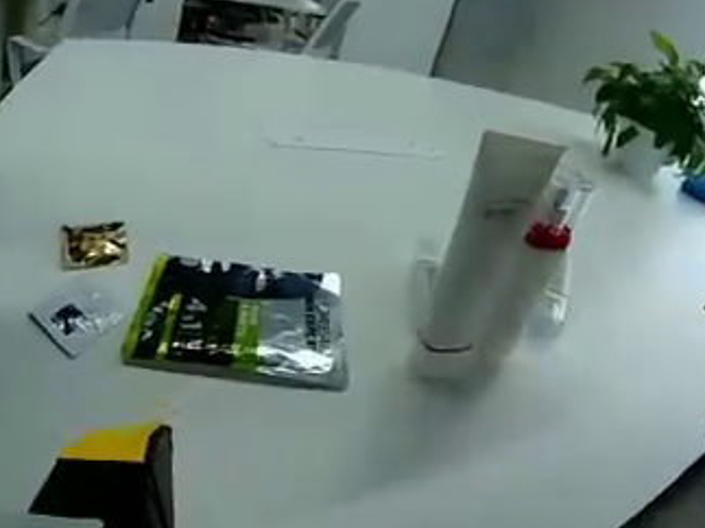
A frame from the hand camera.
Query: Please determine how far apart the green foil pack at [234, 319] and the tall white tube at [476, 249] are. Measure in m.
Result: 0.185 meters.
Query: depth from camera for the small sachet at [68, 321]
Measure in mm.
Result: 296 millimeters.
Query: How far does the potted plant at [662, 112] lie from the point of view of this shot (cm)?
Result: 83.7 centimeters.
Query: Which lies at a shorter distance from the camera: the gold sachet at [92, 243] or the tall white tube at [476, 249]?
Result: The tall white tube.
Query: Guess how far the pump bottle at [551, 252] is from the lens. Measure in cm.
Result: 28.5 centimeters.
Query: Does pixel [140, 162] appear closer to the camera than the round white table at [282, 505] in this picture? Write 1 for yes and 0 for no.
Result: 0
